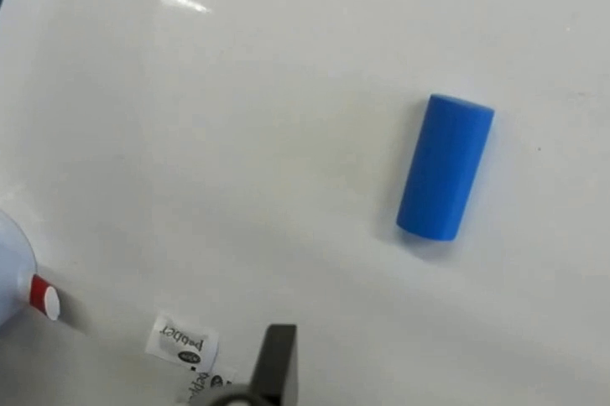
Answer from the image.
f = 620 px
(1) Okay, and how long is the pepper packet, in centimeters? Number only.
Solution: 3.8
